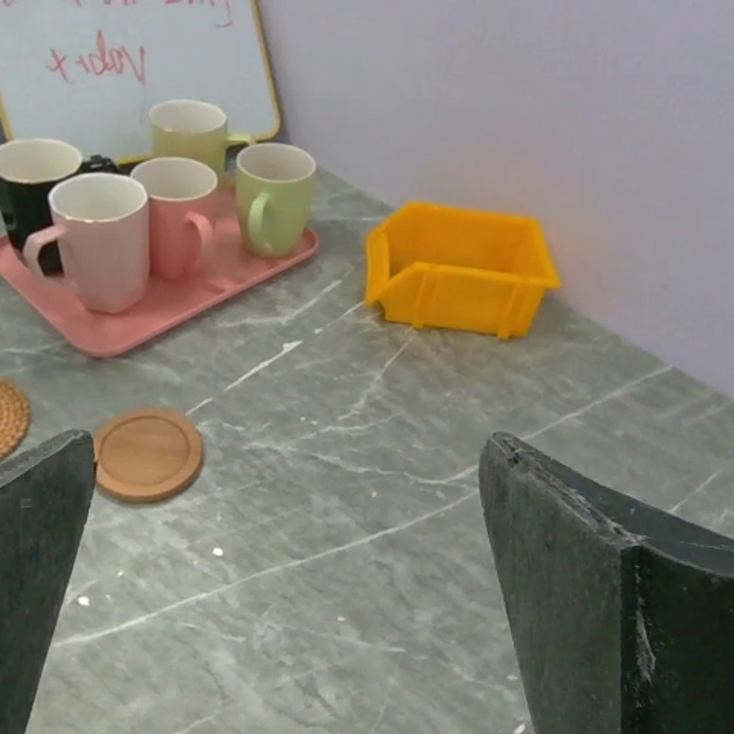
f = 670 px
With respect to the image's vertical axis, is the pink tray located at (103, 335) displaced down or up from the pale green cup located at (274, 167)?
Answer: Down.
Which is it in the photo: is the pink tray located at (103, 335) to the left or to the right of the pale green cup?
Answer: Left.
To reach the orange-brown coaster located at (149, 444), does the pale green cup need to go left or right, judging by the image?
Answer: Left.
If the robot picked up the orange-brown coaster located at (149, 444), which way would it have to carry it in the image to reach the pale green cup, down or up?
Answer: Up.
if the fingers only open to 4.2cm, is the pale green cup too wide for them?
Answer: Yes.
